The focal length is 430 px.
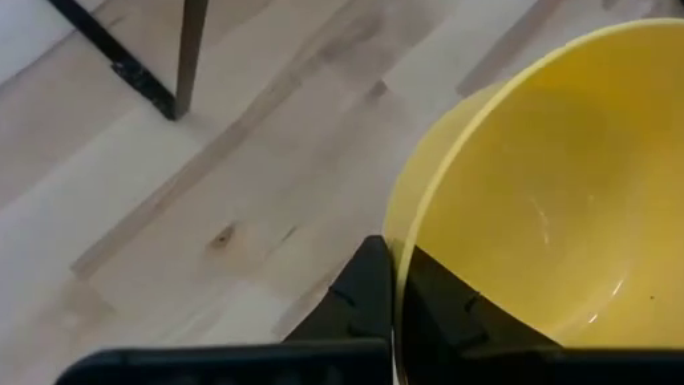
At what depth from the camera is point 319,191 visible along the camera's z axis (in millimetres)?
289

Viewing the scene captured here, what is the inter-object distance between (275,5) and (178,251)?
0.172 metres

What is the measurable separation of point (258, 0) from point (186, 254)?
0.171 meters

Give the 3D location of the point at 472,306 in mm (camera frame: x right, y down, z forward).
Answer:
(21, 19, 70)

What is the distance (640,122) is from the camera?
129mm

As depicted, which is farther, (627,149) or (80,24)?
(80,24)

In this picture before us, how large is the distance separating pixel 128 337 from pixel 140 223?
0.065m

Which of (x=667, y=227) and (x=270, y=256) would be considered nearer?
(x=667, y=227)

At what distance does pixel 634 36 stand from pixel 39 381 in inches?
11.87

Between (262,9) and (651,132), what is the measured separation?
24.0 cm

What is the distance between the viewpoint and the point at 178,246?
26.0 centimetres

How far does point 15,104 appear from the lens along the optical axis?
0.240 m

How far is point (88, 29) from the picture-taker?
0.252 m

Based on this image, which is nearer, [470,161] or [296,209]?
[470,161]

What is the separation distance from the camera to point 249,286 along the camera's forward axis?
0.271 m

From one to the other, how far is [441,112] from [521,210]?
195 mm

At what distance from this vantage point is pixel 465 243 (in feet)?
0.442

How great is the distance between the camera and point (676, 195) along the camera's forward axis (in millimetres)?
136

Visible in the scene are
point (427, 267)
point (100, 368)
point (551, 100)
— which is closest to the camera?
point (100, 368)

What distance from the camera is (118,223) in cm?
25.1

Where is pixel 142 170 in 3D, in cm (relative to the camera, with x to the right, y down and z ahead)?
(-11.7, -1.3, 25.7)

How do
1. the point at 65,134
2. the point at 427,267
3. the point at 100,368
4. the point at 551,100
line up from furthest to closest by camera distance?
the point at 65,134, the point at 551,100, the point at 427,267, the point at 100,368

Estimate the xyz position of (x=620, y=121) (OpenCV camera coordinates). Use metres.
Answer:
(0.088, -0.022, 0.131)
